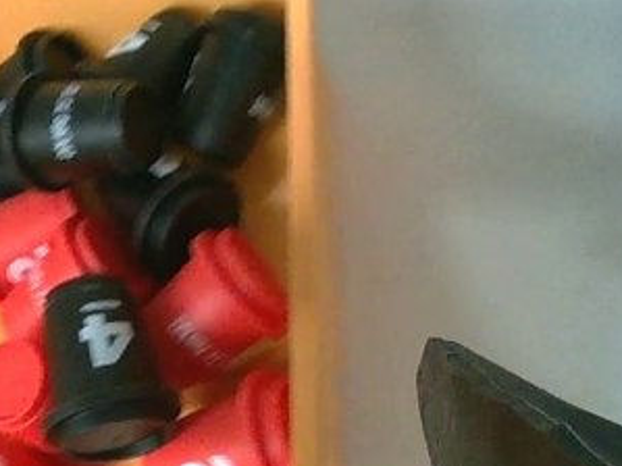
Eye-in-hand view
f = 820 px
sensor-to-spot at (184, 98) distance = 25 cm.
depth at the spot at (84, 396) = 19 cm.
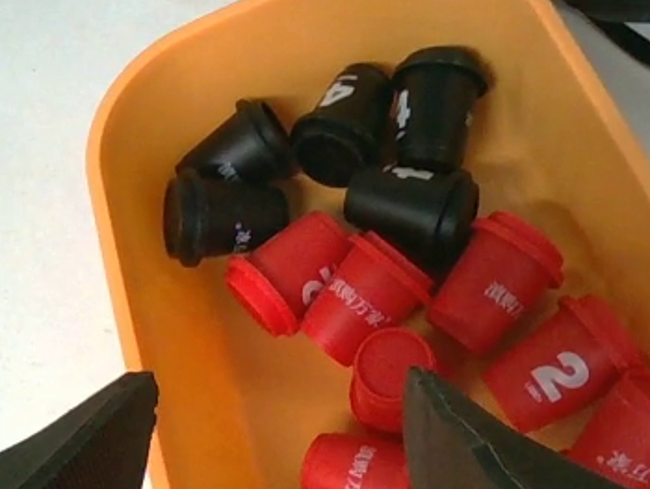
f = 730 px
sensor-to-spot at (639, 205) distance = 22 cm.
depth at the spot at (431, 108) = 28 cm.
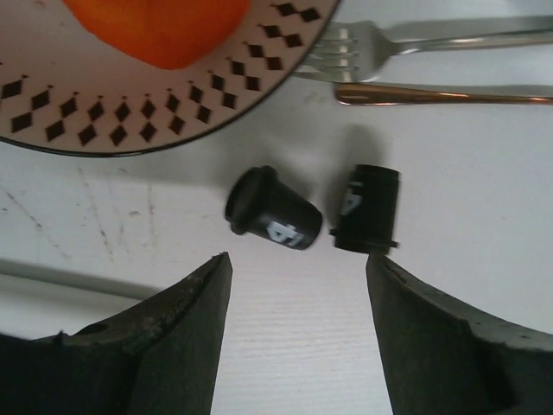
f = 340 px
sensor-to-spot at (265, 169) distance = 15 cm.
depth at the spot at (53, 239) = 17 cm.
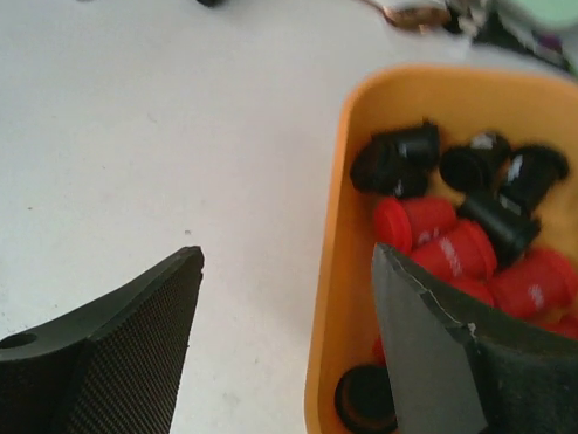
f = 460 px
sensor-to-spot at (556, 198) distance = 30 cm.
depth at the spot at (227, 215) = 31 cm.
